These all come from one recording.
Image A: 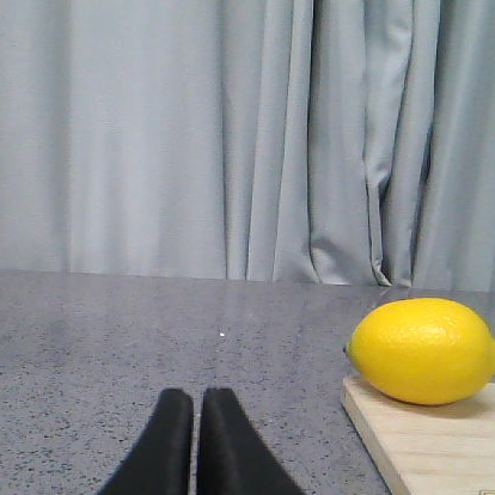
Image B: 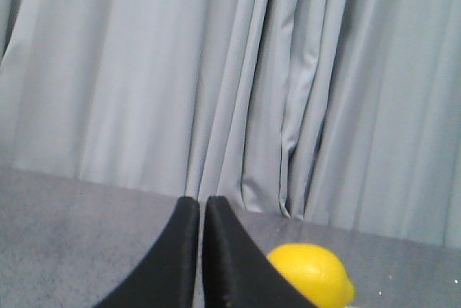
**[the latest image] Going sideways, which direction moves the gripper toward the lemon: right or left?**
right

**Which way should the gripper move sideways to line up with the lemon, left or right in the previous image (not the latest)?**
right

